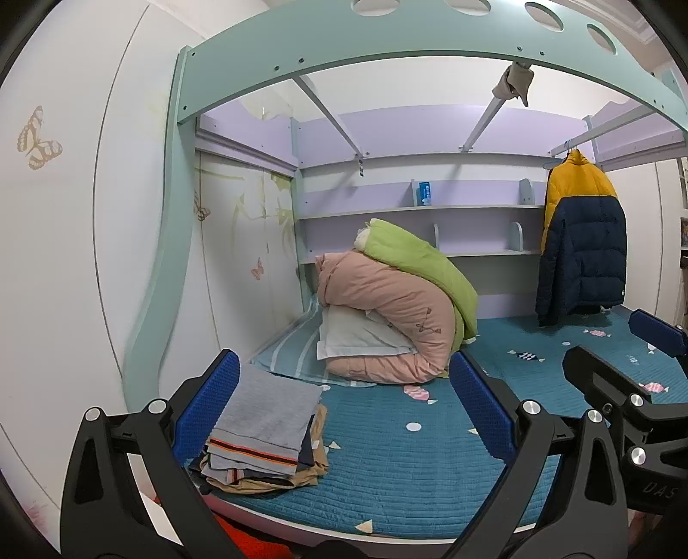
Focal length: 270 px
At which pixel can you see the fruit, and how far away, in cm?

I can't spot any fruit.

